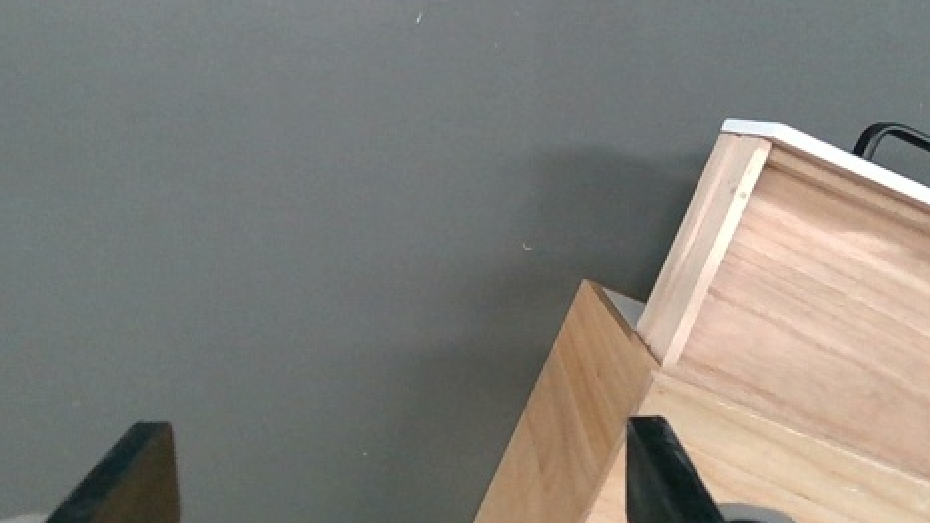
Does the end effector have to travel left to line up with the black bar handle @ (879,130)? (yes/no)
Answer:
No
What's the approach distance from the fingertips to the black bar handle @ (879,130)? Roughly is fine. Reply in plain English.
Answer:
The along-axis distance from the fingertips to the black bar handle @ (879,130) works out to 34 centimeters.
